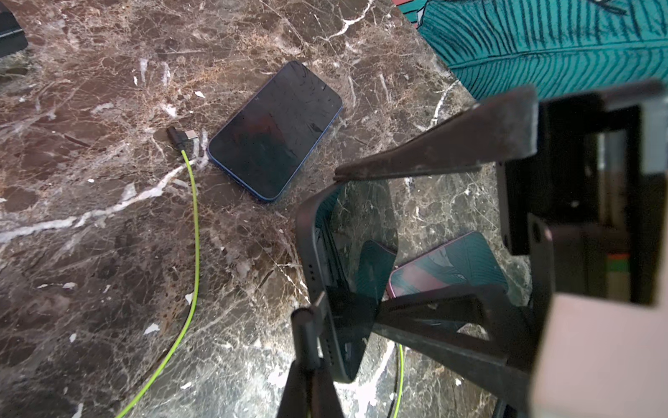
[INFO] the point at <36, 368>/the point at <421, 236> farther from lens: the point at <421, 236>
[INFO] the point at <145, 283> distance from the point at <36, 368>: 6 cm
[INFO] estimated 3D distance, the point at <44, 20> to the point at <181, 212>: 18 cm
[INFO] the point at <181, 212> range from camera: 20 cm
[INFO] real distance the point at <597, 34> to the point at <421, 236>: 36 cm
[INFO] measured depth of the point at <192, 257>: 20 cm
